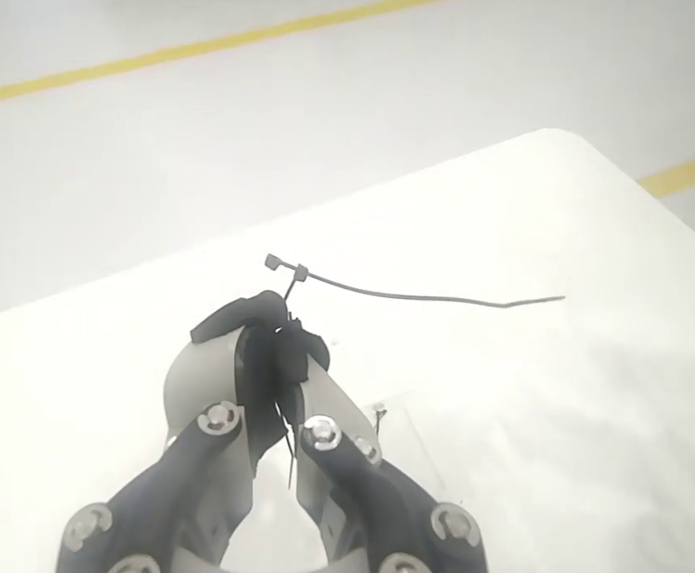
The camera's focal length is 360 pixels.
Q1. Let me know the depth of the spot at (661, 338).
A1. 46.1 cm

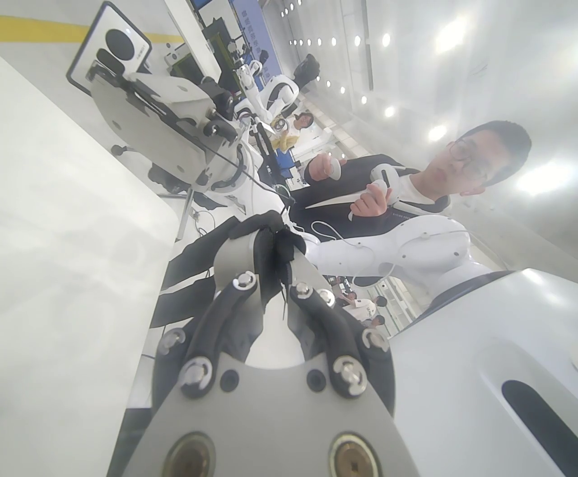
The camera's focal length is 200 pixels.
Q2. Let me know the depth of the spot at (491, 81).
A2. 287.2 cm

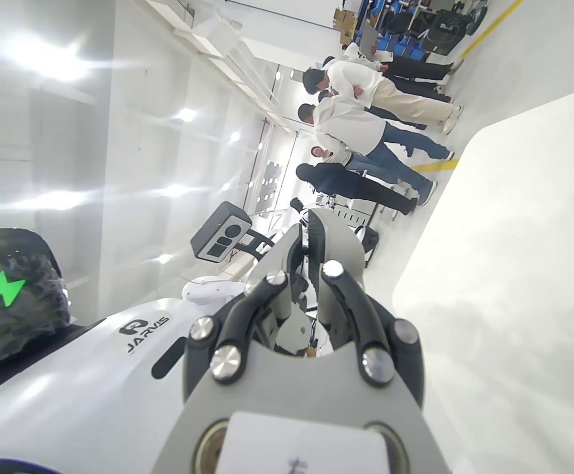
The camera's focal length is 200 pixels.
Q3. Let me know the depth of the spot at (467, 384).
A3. 33.4 cm

